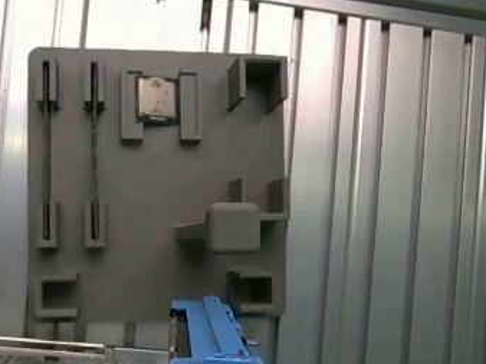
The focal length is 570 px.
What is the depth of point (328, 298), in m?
0.48
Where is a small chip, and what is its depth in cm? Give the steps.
Location: (154, 98)
Edge pixels: (156, 76), (156, 121)
Apparent size = 121 - 76 = 45 px
True size ≈ 3.6 cm
Distance = focal length * true size / apparent size = 570 * 3.6 / 45 = 45.6 cm
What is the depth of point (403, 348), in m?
0.48
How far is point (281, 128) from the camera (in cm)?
47.0
